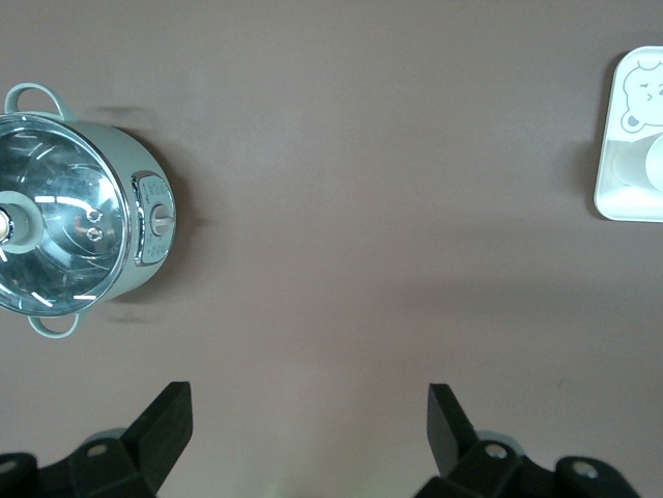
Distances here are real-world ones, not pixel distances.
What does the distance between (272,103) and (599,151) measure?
0.452 metres

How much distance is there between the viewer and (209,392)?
25.57 inches

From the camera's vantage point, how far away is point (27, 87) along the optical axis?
46.2cm

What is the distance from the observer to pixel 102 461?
100 mm

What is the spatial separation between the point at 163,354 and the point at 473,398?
0.496 metres

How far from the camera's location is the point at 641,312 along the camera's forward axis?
57.7 centimetres

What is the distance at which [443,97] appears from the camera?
1.780ft

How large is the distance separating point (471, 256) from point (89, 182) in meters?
0.536

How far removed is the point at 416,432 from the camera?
2.087ft

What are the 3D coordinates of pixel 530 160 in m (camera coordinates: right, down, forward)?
(0.270, -0.128, 0.550)

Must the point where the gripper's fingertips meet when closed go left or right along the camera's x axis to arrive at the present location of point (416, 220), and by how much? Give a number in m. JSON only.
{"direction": "right", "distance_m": 0.128}

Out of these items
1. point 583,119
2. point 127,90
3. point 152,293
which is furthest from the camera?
point 152,293

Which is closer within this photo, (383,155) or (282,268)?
(383,155)

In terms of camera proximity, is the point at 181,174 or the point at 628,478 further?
the point at 628,478

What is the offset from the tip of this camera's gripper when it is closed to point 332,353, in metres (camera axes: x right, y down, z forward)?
(0.006, 0.092, 0.457)

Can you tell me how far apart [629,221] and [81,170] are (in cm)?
75.0

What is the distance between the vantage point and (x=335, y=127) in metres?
0.560

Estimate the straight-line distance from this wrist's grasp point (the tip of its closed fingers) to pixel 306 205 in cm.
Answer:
43.9

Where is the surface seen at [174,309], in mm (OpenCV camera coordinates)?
(-251, 88, 627)

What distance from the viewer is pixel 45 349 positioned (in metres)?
0.656

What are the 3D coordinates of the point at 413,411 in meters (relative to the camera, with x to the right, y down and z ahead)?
(0.124, 0.248, 0.630)

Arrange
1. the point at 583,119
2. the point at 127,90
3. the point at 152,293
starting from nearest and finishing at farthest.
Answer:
the point at 583,119 → the point at 127,90 → the point at 152,293

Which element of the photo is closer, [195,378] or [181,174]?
[181,174]

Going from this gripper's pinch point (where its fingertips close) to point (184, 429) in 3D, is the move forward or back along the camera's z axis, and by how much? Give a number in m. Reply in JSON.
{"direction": "back", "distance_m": 0.019}

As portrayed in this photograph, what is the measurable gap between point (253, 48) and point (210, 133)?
0.427 ft

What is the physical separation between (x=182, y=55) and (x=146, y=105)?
88 mm

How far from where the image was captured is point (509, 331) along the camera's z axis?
0.596 meters
